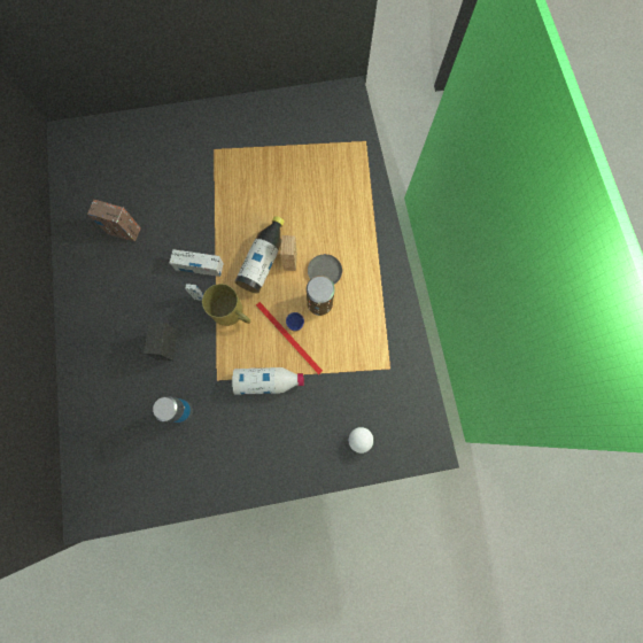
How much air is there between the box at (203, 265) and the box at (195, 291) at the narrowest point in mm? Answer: Around 57 millimeters
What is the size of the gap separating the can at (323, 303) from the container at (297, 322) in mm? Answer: Around 26 millimeters
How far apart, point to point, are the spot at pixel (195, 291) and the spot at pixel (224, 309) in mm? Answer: Around 95 millimeters
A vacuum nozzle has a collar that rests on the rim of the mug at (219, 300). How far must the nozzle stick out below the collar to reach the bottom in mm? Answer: Around 87 millimeters
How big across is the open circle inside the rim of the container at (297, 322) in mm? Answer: Around 42 millimeters
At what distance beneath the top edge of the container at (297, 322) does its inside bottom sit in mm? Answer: Around 19 millimeters
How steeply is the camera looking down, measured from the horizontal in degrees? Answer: Around 76°
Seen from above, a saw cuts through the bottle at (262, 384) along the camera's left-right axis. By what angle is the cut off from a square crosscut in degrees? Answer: Around 86°
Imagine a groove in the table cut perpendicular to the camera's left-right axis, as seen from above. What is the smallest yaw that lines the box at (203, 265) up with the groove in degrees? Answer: Around 84°
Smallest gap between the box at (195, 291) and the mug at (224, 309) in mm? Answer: Around 25 millimeters
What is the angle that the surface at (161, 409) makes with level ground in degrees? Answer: Around 0°
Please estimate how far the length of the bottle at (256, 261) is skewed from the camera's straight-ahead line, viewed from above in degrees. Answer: Around 20°
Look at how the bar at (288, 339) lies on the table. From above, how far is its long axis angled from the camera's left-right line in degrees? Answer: Around 48°
